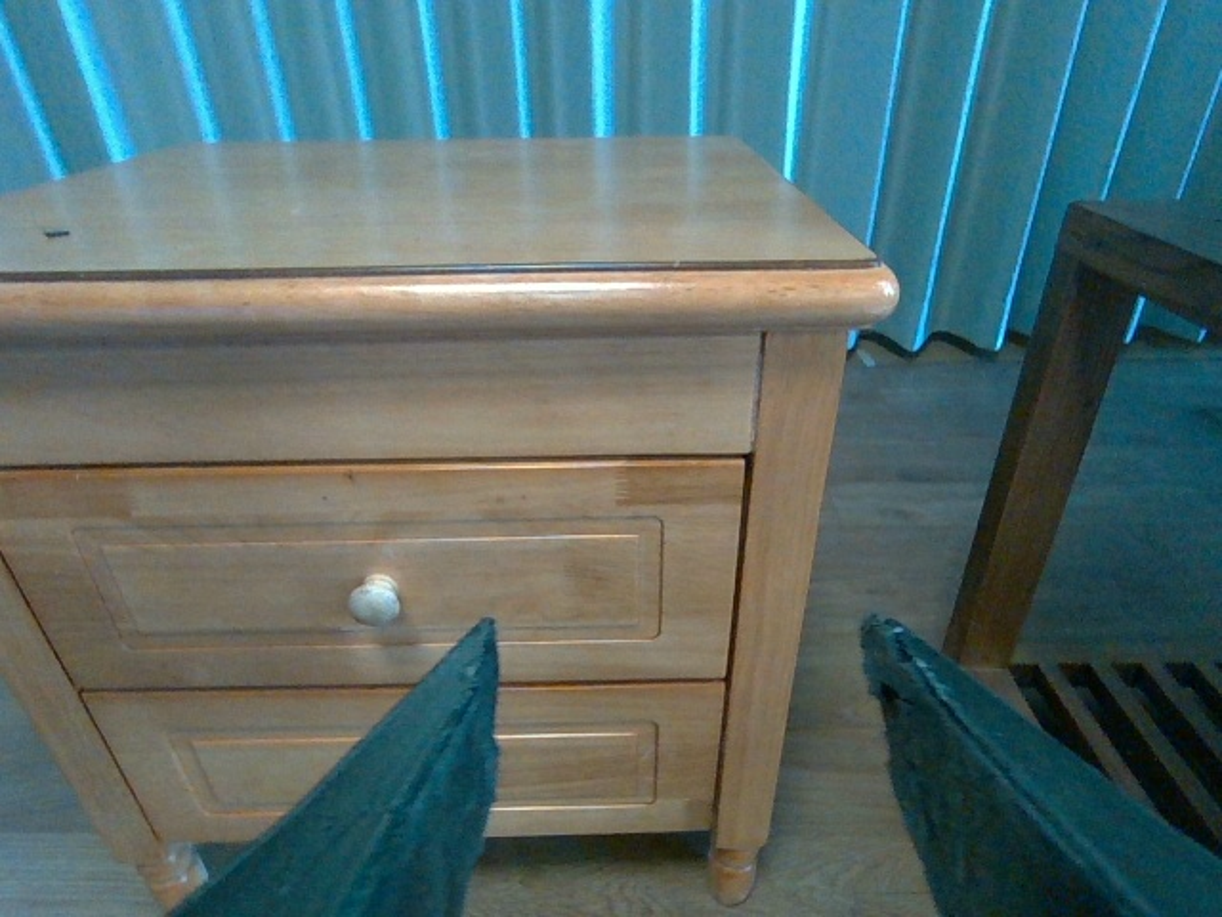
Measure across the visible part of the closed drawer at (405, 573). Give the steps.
Real size: about 36.8 cm
Opposite edges: (20, 581), (734, 568)
Size in the image = sqrt((734 - 20)^2 + (581 - 568)^2) = 714 px
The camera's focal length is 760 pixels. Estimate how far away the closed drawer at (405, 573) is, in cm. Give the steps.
Distance from the camera = focal length * real size / size in the image = 760 * 36.8 / 714 = 39.2 cm
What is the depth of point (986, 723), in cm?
7.7
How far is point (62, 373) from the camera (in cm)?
32.6
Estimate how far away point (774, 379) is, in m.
0.337
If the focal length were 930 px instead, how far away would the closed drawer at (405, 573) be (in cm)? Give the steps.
Distance from the camera = focal length * real size / size in the image = 930 * 36.8 / 714 = 47.9 cm
